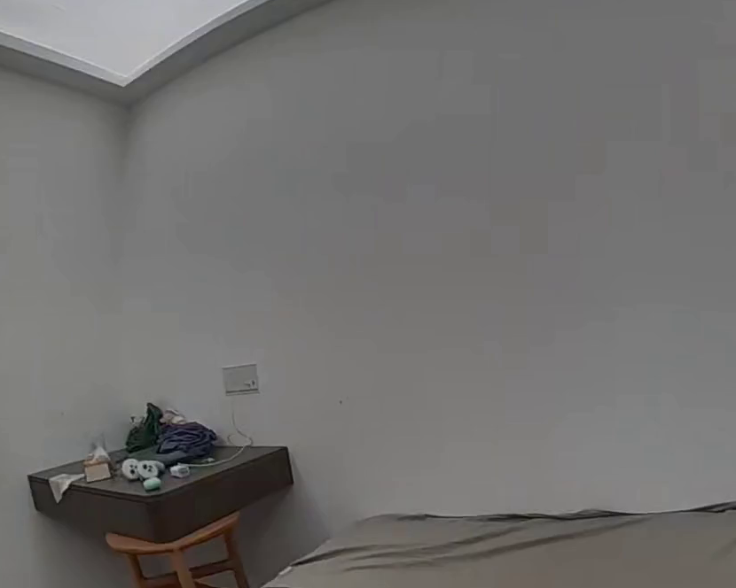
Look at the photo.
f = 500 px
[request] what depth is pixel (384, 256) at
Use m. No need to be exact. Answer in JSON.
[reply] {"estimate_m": 1.6}
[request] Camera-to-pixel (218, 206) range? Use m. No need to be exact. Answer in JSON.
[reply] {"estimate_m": 2.0}
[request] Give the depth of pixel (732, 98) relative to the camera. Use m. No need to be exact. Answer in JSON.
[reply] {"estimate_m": 1.1}
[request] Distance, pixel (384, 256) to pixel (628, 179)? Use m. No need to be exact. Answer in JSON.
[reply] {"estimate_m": 0.8}
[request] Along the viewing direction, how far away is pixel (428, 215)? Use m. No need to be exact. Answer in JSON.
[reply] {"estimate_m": 1.5}
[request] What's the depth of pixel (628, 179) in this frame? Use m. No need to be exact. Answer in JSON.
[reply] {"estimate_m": 1.2}
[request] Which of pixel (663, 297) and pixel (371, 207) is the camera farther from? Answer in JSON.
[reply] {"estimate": "pixel (371, 207)"}
